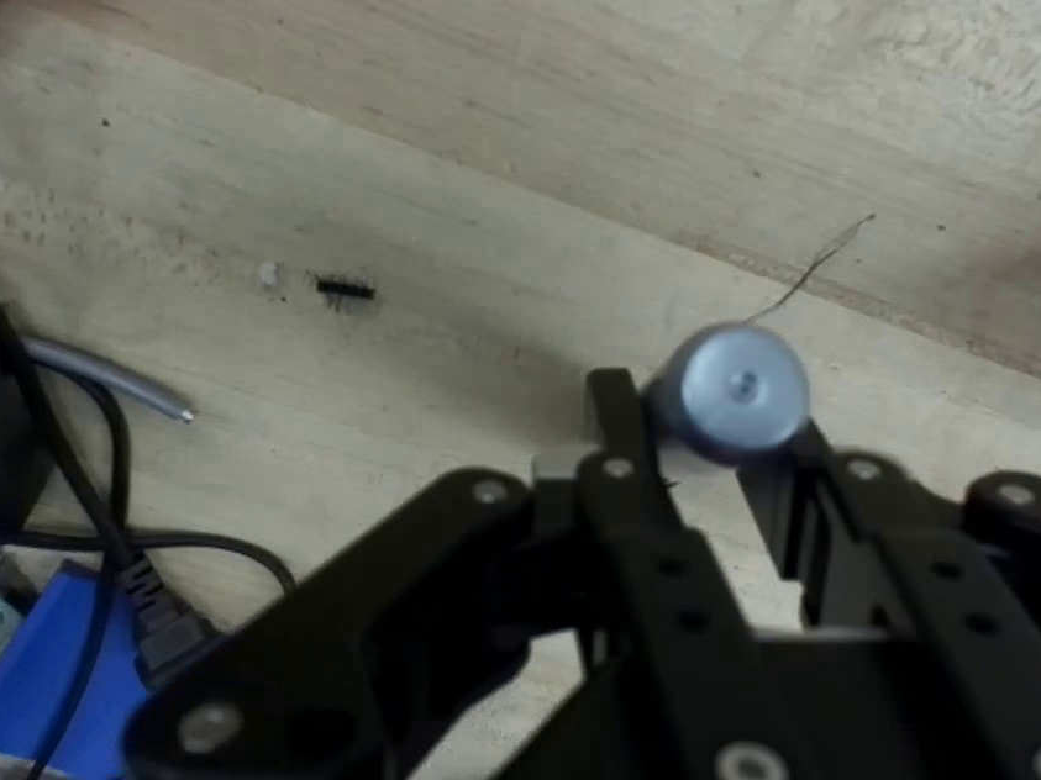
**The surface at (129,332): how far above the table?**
0 mm

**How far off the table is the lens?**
204 mm

